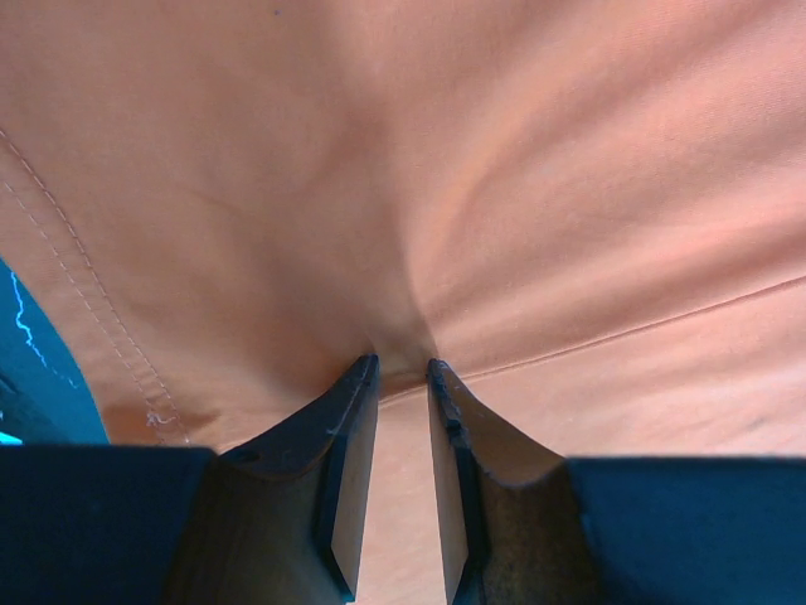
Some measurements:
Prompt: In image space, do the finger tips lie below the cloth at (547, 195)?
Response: yes

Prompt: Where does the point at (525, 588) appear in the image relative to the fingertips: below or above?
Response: below

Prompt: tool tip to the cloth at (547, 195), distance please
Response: 0.066 meters

